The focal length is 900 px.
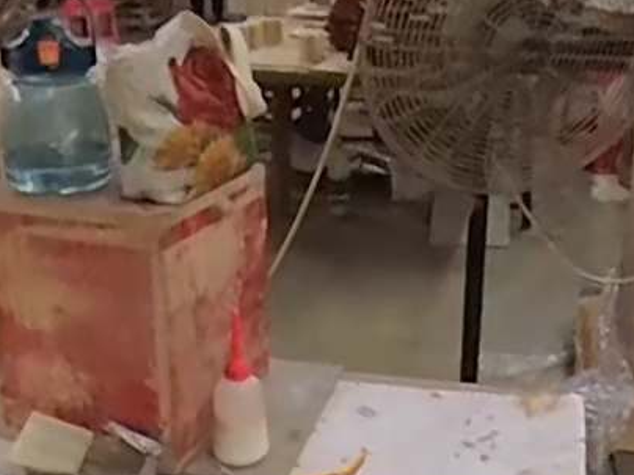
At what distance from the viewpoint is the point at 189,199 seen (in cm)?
97.4

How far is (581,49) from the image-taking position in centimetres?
150.1

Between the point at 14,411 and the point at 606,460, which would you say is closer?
the point at 14,411

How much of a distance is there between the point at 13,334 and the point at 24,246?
0.356ft

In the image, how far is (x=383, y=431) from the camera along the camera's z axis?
1.104 meters

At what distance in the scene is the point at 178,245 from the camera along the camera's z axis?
952mm

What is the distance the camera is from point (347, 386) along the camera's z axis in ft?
3.971

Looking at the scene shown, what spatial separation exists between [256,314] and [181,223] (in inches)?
10.59

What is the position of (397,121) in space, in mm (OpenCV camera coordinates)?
(241, -346, 2672)

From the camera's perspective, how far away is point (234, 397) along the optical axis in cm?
102.9

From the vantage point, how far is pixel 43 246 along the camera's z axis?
991 mm

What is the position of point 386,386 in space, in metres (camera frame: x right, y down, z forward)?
(0.095, 0.202, 1.222)

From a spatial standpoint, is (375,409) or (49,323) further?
(375,409)

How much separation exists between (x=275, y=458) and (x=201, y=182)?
33.3cm

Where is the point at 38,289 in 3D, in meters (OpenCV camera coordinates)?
(-0.311, 0.058, 1.008)

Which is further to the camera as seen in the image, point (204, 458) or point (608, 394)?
point (608, 394)

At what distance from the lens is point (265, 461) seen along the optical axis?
1.035m

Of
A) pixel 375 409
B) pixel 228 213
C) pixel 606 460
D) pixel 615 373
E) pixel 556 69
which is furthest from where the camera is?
pixel 615 373

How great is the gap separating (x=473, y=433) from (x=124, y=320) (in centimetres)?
44.0

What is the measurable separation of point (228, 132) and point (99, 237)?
7.25 inches

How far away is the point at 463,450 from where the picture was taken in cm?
106.9

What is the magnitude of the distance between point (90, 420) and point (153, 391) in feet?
0.294

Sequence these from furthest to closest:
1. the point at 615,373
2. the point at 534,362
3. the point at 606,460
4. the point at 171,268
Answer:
the point at 534,362 > the point at 615,373 > the point at 606,460 > the point at 171,268
